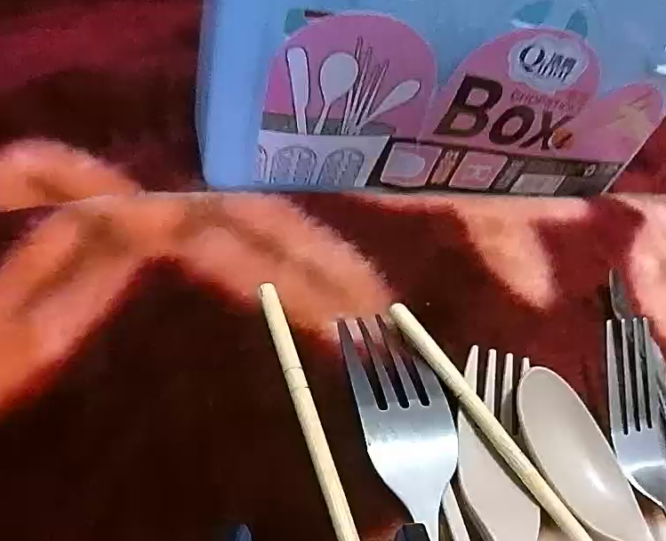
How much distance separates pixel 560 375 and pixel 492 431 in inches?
1.51

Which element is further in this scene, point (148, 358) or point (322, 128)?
point (322, 128)

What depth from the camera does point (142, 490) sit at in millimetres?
113

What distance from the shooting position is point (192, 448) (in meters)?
0.122

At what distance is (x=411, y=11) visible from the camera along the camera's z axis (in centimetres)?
14.0

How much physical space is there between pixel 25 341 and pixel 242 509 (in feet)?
0.242

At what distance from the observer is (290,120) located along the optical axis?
16.5 cm

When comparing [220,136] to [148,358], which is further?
[220,136]

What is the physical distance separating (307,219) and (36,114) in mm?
127

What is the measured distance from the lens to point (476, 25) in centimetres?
14.6

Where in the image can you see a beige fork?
(496, 490)

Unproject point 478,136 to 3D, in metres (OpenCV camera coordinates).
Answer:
(0.050, -0.048, 0.184)

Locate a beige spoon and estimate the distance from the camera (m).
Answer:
[581,446], 0.135 m

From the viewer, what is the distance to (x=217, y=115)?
0.167 m

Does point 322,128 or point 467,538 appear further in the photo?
point 322,128

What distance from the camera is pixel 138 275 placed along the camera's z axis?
0.488 feet

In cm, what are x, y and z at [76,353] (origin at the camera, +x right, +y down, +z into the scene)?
(-6.6, 1.9, 13.1)

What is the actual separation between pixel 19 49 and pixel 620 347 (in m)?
0.280

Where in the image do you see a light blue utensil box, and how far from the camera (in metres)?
(429, 36), 0.148 metres

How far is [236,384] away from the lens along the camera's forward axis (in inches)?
5.28

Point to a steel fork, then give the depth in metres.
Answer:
[403, 428], 0.128 metres
